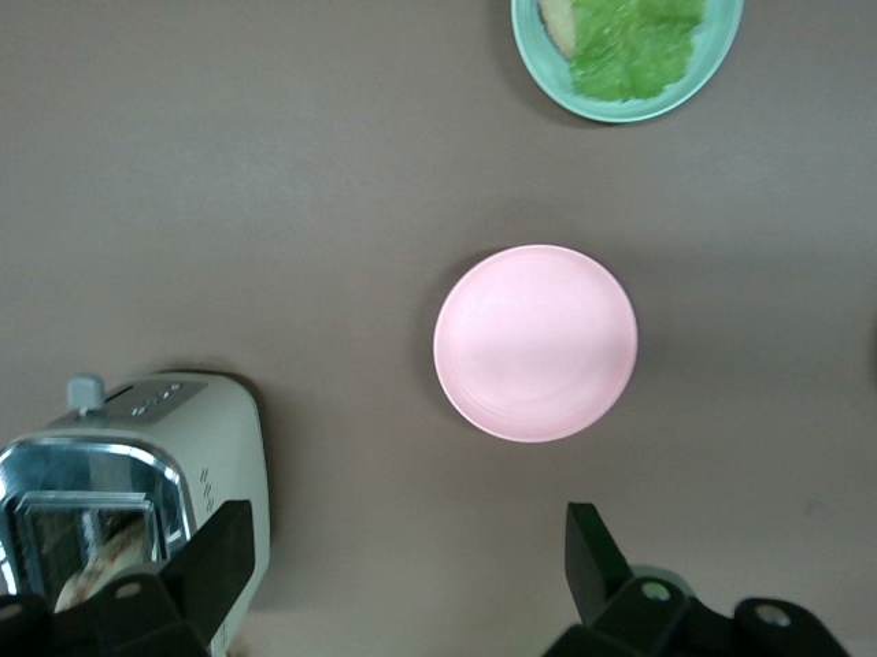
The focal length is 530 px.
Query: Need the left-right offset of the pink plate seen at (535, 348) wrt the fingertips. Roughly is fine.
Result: 10 centimetres right, more or less.
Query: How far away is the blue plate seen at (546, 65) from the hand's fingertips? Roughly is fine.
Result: My estimate: 45 centimetres.
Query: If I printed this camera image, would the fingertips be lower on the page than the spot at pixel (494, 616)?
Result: No.
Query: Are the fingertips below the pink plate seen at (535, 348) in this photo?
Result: Yes.
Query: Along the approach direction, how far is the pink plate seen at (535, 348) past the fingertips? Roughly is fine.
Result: 38 centimetres in the pointing direction.
